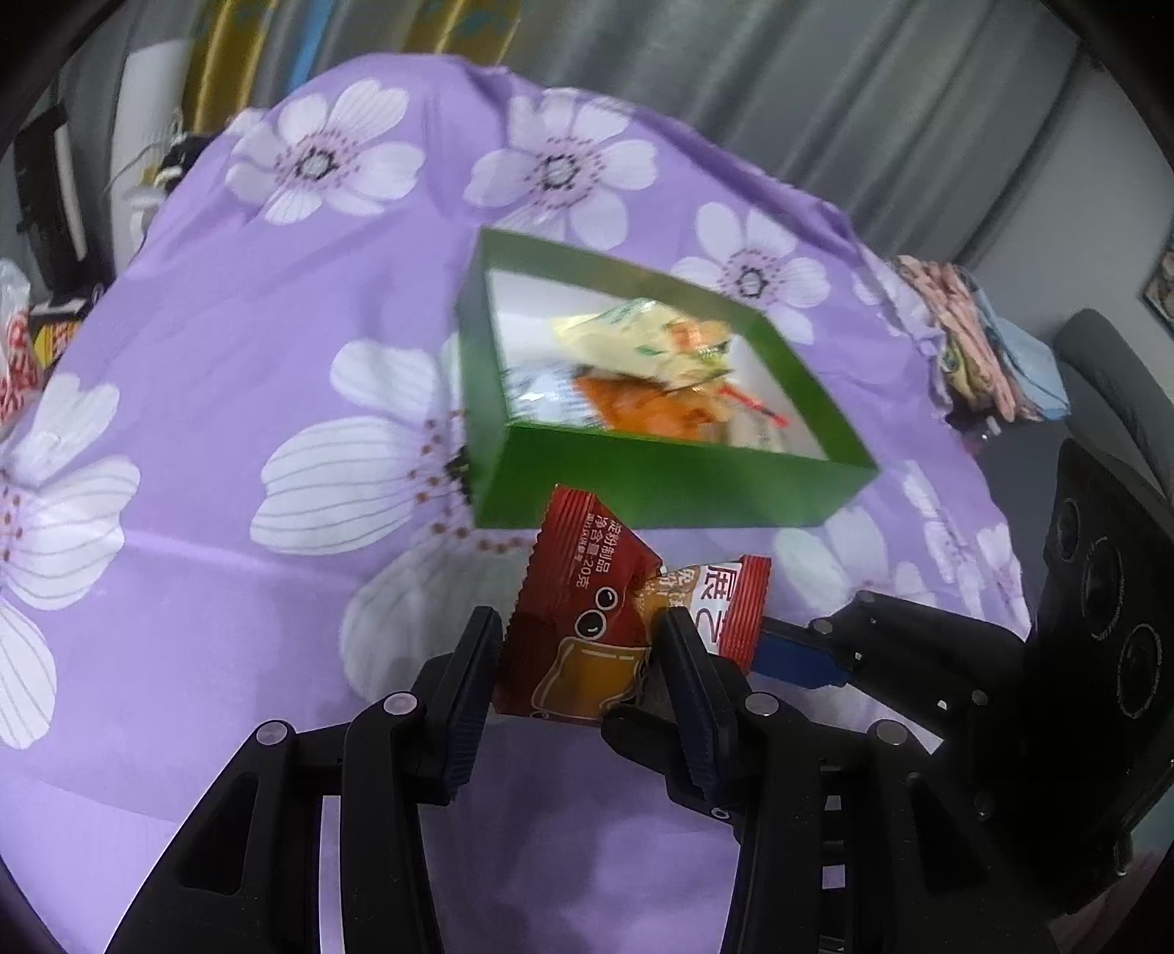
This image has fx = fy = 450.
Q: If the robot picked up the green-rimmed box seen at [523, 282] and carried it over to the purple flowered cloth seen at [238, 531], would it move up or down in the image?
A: down
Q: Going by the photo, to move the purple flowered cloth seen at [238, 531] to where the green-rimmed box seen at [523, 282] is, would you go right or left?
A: right
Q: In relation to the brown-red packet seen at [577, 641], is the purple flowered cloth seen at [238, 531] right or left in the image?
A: left
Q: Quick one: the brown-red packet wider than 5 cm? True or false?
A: false
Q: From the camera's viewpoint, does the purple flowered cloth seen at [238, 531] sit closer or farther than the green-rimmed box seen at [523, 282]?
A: closer
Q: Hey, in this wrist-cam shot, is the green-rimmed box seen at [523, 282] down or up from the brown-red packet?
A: up
